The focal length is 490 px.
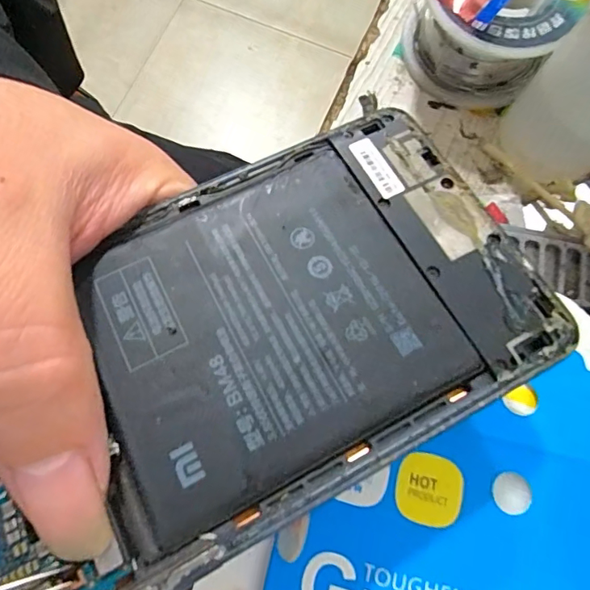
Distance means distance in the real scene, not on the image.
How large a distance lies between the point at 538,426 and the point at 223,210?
4.07 inches

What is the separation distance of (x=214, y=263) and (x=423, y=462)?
77mm

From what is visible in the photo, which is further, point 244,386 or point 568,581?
point 568,581

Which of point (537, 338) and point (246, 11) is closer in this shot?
point (537, 338)

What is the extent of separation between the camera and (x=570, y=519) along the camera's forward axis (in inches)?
5.32

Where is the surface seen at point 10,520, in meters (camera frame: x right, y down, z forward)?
(-0.053, 0.042, 0.092)

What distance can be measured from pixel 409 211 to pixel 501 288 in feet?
0.091

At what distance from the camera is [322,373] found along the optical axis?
0.105 meters

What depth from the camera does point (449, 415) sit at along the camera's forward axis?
0.105m

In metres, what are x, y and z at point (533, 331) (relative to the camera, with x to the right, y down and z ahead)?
(0.052, 0.008, 0.110)

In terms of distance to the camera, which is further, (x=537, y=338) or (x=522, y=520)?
(x=522, y=520)

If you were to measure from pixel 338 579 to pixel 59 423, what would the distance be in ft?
0.277

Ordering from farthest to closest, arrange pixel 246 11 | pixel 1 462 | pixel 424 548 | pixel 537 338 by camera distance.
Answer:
1. pixel 246 11
2. pixel 424 548
3. pixel 537 338
4. pixel 1 462

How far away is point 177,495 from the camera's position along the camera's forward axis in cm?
9.6

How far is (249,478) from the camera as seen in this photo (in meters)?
0.098

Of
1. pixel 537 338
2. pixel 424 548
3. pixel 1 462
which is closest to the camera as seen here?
pixel 1 462

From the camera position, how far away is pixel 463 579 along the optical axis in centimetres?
13.0

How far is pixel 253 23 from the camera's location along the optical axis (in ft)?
3.476

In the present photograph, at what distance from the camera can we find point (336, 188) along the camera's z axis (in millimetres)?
121

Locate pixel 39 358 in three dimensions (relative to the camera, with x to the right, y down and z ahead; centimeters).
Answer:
(-4.3, 1.1, 8.0)

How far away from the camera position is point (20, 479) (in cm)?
8.5

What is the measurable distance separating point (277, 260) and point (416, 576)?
0.286 ft

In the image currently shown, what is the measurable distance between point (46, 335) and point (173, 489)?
0.126 ft
